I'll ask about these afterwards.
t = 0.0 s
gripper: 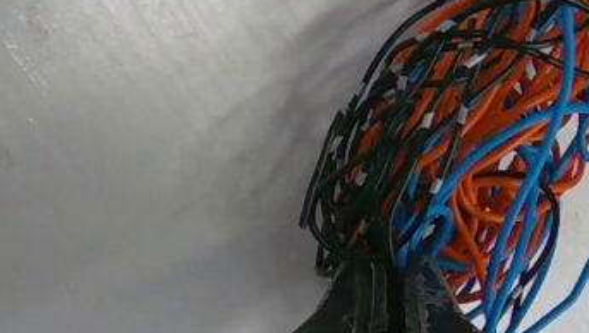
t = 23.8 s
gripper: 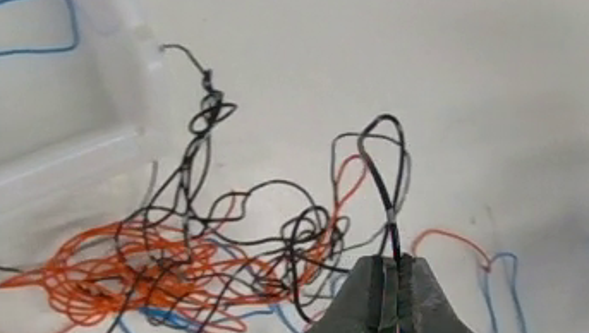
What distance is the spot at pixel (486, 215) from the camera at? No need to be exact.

Around 51 cm.

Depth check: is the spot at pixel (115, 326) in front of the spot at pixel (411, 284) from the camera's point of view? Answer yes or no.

No.

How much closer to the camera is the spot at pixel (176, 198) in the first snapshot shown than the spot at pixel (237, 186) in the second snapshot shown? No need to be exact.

28 cm.

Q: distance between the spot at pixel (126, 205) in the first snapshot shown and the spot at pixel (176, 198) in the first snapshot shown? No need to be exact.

Around 1 cm.

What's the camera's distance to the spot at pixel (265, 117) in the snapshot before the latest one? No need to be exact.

Around 16 cm.

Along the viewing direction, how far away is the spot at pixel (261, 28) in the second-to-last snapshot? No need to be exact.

Around 16 cm.

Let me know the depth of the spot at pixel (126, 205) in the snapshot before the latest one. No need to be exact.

Around 16 cm.

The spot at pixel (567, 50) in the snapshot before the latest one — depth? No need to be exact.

Around 15 cm.

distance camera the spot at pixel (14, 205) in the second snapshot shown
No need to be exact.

Around 36 cm.

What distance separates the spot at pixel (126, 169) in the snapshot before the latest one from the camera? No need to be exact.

Around 16 cm.

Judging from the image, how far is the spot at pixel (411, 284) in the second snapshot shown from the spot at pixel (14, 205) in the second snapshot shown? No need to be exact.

Around 28 cm.

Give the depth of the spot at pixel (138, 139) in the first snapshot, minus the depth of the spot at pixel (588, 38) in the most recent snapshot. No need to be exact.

-41 cm.

